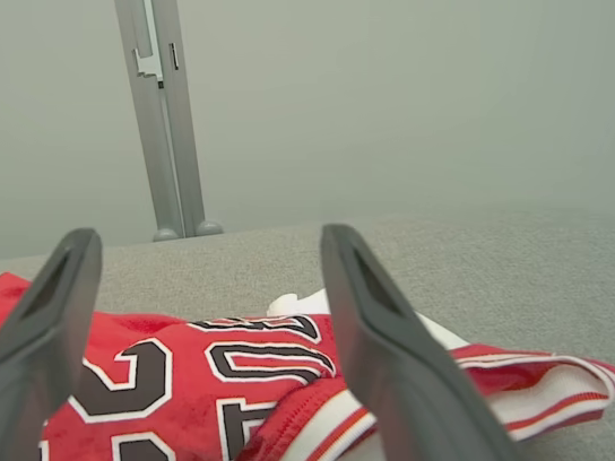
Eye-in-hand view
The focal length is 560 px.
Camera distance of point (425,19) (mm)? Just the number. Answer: 749
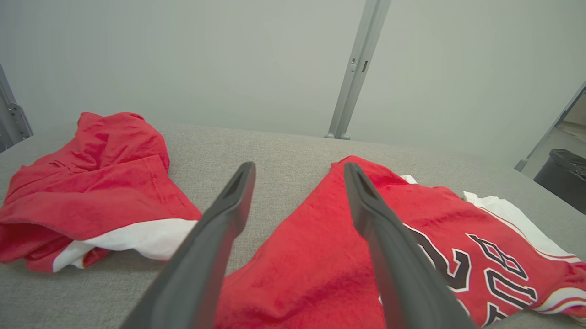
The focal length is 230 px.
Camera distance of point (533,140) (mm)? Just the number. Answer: 997
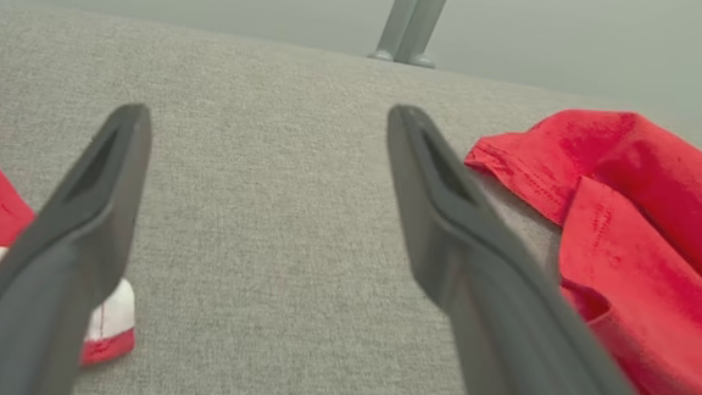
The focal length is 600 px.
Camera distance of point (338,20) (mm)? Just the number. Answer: 757
